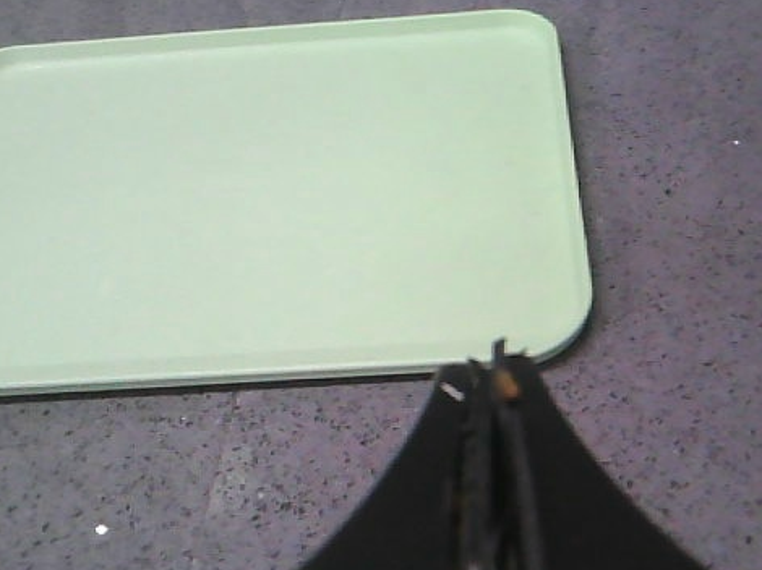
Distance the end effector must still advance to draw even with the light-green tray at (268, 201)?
27.5 cm

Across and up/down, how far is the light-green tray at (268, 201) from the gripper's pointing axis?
Left 10.7 cm, down 6.7 cm

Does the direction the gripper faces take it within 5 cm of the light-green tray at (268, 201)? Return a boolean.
False

